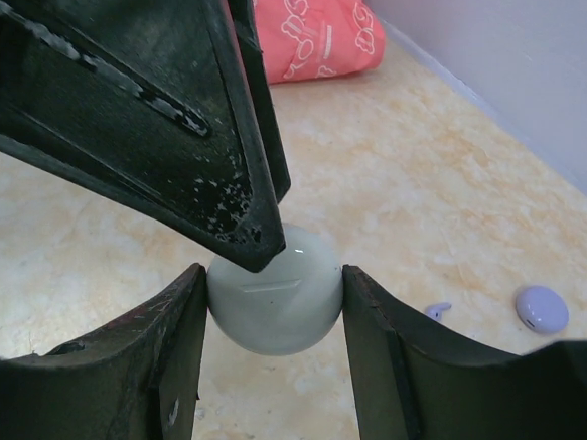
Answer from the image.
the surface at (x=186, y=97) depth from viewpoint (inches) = 3.2
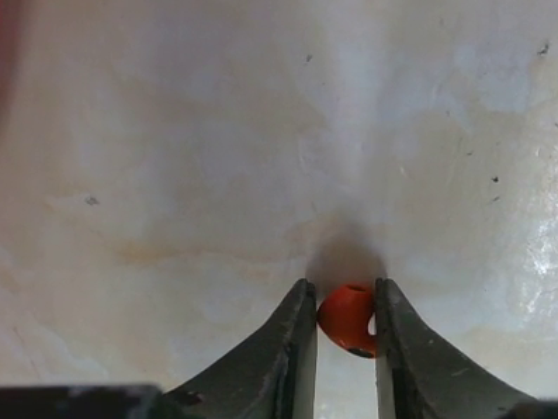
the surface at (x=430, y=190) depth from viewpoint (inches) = 5.3
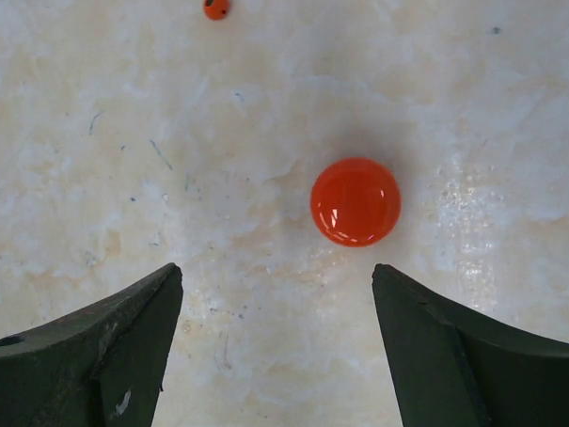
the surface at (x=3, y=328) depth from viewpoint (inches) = 12.3
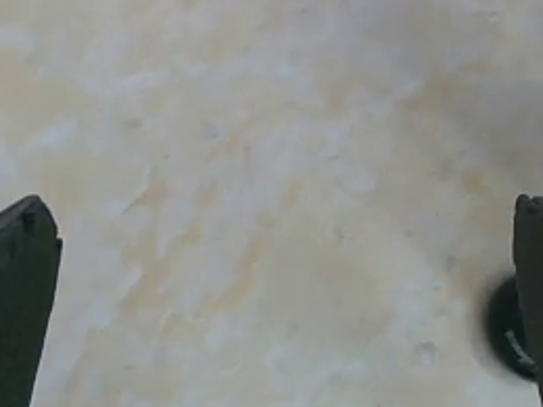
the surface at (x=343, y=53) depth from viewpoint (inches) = 16.1
